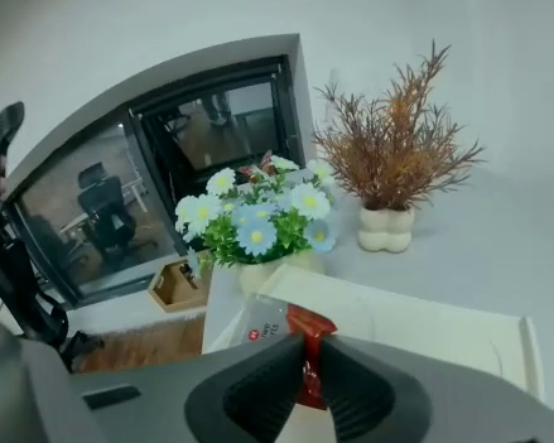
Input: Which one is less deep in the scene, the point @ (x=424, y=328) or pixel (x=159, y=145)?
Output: the point @ (x=424, y=328)
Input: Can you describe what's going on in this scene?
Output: A dark gripper is holding a small red and pale packet over a cream tray on a light surface. Behind it are a pot of blue and white daisy-like flowers and a brownish-orange plant in a pale pot. On the left, dark-framed windows show an office chair.
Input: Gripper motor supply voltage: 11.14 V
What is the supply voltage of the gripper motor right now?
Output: The gripper motor supply voltage is 11.14 V.
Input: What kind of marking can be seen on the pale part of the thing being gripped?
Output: Small printed lettering and a red mark
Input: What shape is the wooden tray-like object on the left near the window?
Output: It looks like a hexagon.
